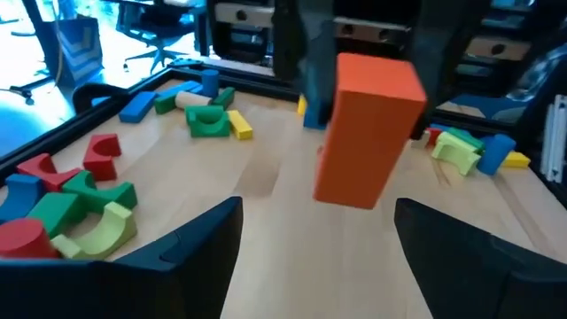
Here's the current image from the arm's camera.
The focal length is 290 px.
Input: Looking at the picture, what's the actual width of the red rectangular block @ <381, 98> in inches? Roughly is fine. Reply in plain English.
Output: About 1 in across.
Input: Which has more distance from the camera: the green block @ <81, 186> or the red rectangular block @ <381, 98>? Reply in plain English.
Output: Probably the green block.
